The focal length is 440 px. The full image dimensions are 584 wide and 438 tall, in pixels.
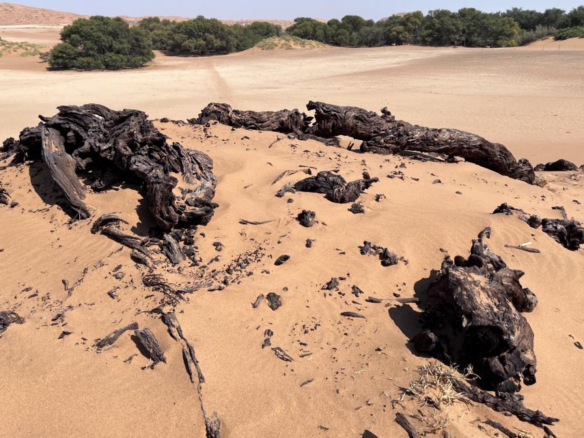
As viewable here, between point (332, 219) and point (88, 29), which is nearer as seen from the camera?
point (332, 219)

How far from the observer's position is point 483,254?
16.2 feet

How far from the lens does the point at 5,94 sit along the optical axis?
2341 cm

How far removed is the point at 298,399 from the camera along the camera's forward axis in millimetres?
3791

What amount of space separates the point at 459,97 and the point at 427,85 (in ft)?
16.0

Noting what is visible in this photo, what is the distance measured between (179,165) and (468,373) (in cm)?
471

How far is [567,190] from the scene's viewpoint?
29.7ft

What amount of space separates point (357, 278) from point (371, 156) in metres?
4.72

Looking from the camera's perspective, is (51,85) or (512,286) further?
(51,85)

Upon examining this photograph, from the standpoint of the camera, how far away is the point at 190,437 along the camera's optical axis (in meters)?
3.51

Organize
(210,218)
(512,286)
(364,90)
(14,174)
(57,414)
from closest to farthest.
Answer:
(57,414) → (512,286) → (210,218) → (14,174) → (364,90)

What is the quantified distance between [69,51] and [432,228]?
4070cm

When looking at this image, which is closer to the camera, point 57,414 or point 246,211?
point 57,414

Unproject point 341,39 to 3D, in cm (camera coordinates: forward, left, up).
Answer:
(6133, -698, 2547)

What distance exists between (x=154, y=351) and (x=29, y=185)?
15.0 feet

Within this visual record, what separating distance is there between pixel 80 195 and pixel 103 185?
0.36 metres

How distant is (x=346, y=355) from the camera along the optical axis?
421 centimetres

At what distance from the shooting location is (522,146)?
14098 millimetres

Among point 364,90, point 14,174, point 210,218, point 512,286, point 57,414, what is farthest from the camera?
point 364,90

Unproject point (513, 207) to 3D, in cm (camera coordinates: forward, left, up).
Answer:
(690, -344, 19)

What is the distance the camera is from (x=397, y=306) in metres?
4.82

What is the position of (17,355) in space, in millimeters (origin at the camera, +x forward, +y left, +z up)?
(4140, 2639, -1311)

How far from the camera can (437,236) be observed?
5.87 m
